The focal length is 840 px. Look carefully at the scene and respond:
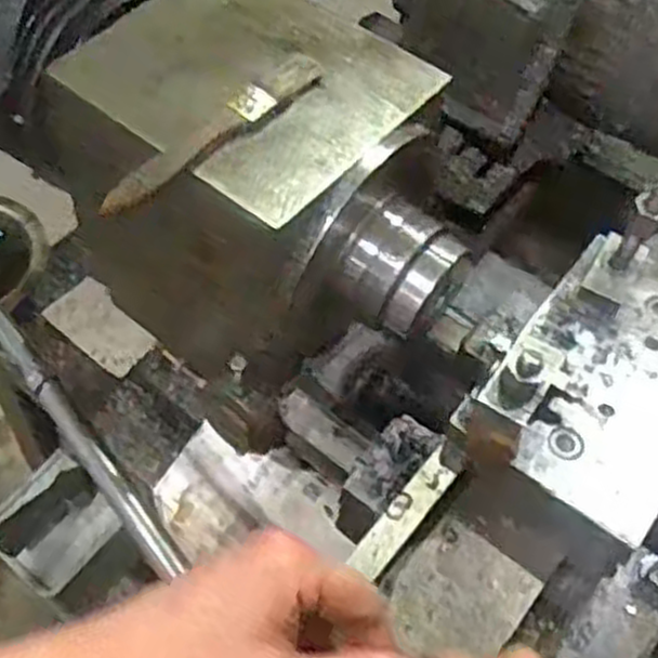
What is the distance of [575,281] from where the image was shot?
0.53 m

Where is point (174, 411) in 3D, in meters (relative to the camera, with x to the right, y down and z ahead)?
(-0.129, 0.069, 0.700)

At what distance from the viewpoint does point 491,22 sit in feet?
2.07

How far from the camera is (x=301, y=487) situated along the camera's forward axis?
2.030 feet

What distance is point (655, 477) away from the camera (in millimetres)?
463

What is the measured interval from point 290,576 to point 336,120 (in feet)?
0.82

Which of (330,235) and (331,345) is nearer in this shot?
(330,235)

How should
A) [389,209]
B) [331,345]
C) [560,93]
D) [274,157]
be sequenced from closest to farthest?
[274,157] → [389,209] → [331,345] → [560,93]

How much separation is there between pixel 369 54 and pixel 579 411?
0.23 meters

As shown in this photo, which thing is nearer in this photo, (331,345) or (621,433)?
(621,433)

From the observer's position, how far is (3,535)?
2.064 ft

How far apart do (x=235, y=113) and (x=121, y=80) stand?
87 millimetres

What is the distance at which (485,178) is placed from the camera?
73.6cm

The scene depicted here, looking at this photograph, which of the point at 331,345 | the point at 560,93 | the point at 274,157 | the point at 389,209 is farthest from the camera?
the point at 560,93

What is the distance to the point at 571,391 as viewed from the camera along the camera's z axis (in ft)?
1.53

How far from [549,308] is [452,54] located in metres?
0.24

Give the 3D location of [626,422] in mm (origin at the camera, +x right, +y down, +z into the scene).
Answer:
(165, 52, 482)

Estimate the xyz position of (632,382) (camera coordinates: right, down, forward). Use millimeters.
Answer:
(174, 31, 495)

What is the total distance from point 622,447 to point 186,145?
0.936 feet

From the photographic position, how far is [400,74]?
0.47m

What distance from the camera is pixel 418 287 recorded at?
0.46m

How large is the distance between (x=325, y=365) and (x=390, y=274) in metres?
0.15

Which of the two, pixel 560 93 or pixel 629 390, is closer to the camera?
pixel 629 390
